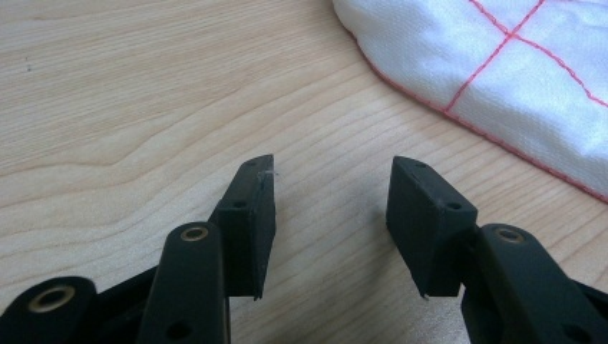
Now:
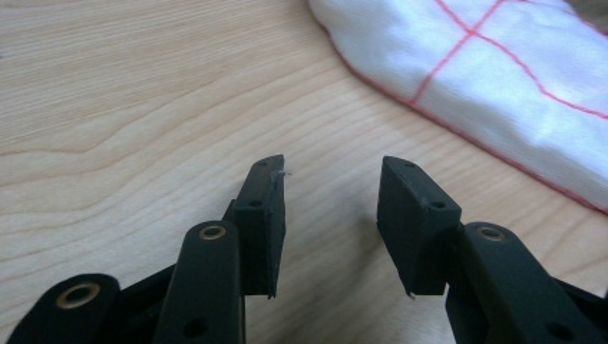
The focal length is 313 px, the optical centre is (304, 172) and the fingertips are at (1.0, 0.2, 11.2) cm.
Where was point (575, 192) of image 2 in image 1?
out of view
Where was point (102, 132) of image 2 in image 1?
[128, 144]
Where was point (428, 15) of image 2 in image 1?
[463, 17]
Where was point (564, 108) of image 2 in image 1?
out of view
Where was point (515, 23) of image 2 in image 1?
[559, 24]
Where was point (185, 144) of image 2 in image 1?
[212, 155]
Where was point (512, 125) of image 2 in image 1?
[558, 134]
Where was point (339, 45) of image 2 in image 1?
[366, 50]
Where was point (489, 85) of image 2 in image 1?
[532, 91]
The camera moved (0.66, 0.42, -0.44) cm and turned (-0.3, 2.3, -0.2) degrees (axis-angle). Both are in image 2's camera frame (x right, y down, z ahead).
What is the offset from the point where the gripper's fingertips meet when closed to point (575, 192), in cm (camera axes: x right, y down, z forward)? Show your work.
Match in image 1: out of view, so can't triangulate
Depth ~ 11.8 cm
Right of the camera ~ 10.4 cm
Down from the camera ~ 0.8 cm
From the fingertips = (right, down, depth) - fingertips = (10.4, 0.8, 11.8) - (1.0, 0.2, 11.2) = (9.4, 0.6, 0.6) cm
If I closed now, would that point be between the fingertips? no
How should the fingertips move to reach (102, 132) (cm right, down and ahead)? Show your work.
Match in image 1: (128, 144)
Lens distortion: small
With the camera's turn undone = (128, 144) rotated by (0.3, -2.3, 0.2) degrees = (111, 141)
Parallax in x = 111 - 102 = 9 px, too small to triangulate
Depth ~ 12.6 cm
Right of the camera = (x - centre x) * depth / focal length = (102 - 304) * 12.6 / 313 = -8.1 cm
Down from the camera = (y - centre y) * depth / focal length = (132 - 172) * 12.6 / 313 = -1.6 cm
From the fingertips = (right, down, depth) - fingertips = (-8.1, -1.6, 12.6) - (1.0, 0.2, 11.2) = (-9.1, -1.8, 1.4) cm
If I closed now, would that point be between the fingertips? no
